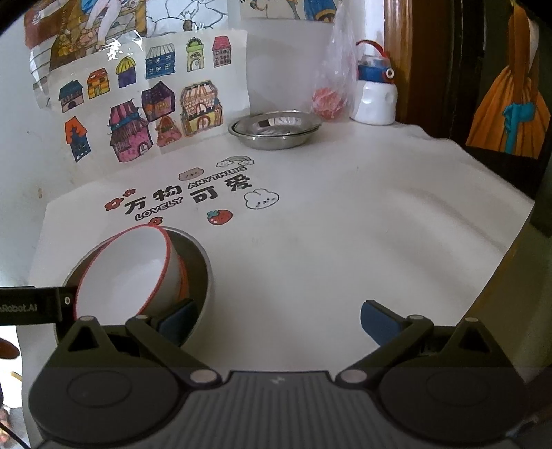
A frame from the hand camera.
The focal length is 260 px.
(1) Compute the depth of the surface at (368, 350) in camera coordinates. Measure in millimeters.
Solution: 158
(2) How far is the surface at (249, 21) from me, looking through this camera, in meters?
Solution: 0.357
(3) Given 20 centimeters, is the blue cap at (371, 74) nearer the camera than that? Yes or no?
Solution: No
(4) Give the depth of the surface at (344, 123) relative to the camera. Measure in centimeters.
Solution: 50.2
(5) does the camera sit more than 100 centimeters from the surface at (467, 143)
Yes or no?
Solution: No
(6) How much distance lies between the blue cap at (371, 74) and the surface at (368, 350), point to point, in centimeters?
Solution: 51.7
